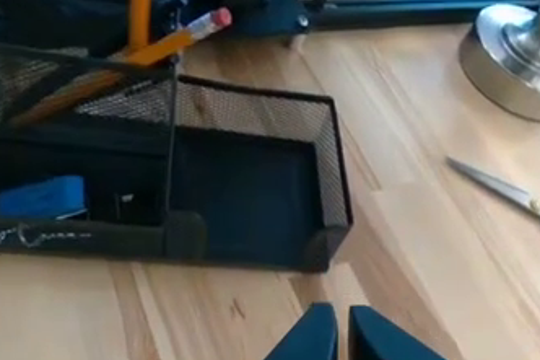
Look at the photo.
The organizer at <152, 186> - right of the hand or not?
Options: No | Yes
No
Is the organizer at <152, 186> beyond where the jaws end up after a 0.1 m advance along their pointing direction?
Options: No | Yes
Yes
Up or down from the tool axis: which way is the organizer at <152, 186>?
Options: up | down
down
